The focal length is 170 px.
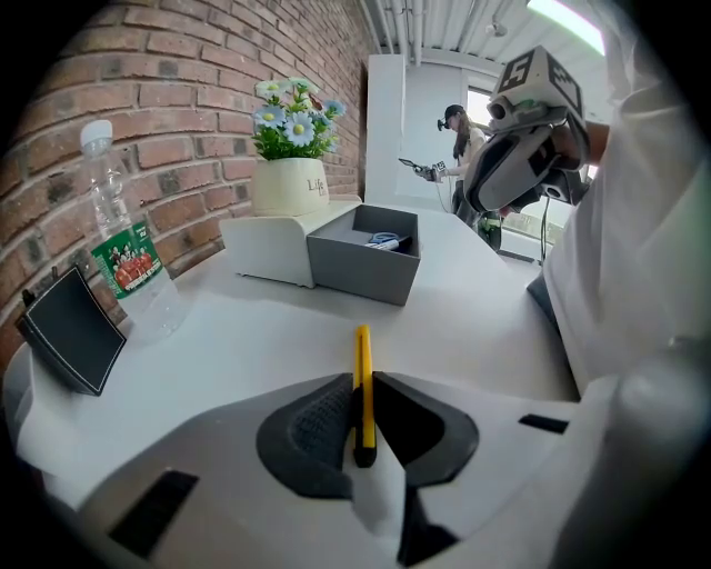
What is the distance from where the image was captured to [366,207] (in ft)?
1.15

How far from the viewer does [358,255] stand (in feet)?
0.53

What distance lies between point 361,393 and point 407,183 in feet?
6.53

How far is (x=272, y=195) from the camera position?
0.19m

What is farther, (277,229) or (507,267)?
(507,267)

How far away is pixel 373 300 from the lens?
0.615 ft

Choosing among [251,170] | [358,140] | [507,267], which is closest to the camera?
[507,267]

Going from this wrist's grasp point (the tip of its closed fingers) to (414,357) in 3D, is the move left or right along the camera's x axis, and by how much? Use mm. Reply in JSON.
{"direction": "right", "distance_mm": 40}

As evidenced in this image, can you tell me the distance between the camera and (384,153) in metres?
1.06

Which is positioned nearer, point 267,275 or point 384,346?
point 384,346

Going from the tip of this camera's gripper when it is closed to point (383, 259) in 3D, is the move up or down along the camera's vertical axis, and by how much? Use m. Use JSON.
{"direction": "up", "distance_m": 0.081}

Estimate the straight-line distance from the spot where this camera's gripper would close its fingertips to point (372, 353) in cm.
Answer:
2.4

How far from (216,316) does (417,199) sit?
1448 mm

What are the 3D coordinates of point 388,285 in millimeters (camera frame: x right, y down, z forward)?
(32, -4, 169)

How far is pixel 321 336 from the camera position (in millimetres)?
147

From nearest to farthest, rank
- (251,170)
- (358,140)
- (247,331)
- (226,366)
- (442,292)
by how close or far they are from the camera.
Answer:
(226,366) → (247,331) → (442,292) → (251,170) → (358,140)

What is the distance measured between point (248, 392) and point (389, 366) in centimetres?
11.1

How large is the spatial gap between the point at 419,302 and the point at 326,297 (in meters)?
0.11

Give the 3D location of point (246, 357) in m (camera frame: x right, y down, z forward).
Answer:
(-0.097, 0.060, 0.124)

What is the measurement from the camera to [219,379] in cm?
10.3

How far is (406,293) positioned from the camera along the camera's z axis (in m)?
0.17

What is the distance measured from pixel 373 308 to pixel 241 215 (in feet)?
1.41

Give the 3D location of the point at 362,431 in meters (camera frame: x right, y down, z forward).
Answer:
(0.003, 0.091, 0.087)

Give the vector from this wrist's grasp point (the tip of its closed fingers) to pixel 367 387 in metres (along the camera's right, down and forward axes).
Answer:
(-0.001, 0.016, -0.002)

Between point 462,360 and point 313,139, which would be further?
point 313,139

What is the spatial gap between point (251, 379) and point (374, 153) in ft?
4.86

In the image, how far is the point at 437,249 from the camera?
32.1 cm
